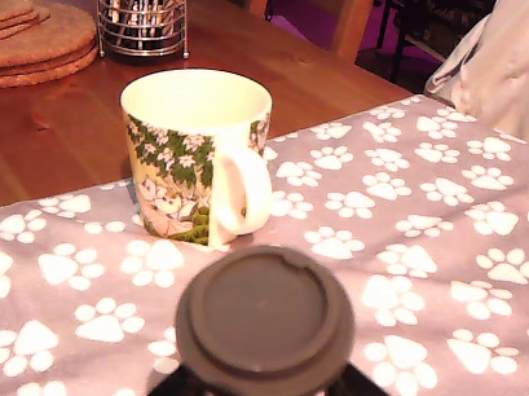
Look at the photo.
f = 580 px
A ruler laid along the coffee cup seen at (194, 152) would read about 107 millimeters.
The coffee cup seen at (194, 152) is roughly 76 millimeters across.
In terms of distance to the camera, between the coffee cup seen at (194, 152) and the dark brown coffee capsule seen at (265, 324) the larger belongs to the coffee cup.
